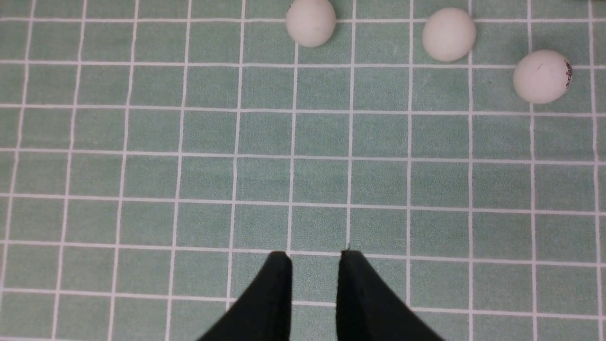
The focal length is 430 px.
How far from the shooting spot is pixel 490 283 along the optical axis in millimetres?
333

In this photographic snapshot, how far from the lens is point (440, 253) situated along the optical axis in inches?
13.28

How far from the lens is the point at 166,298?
0.35 metres

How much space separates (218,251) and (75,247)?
0.397 ft

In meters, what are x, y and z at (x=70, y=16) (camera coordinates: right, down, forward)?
(-0.209, -0.142, 0.383)

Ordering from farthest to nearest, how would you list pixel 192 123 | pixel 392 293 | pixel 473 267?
pixel 192 123, pixel 473 267, pixel 392 293

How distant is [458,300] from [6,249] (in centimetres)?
37.3

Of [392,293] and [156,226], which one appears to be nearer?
[392,293]

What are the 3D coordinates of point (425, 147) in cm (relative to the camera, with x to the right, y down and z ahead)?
(9.8, -2.3, 34.8)

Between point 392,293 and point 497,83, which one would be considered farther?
point 497,83

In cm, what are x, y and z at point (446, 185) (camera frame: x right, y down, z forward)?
(11.3, 0.8, 34.3)

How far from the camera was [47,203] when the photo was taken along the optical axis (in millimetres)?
364

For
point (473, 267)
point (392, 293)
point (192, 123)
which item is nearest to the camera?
point (392, 293)

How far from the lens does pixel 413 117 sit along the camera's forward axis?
0.35 meters

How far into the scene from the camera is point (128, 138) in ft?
1.20

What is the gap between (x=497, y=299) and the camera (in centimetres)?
33.1

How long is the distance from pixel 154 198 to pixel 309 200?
5.12 inches

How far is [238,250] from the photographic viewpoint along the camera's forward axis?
0.35m

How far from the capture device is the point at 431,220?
341mm

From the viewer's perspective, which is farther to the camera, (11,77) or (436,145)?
(11,77)

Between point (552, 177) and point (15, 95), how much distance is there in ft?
1.50

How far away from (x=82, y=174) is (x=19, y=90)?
98 millimetres

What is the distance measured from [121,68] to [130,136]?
0.06 m
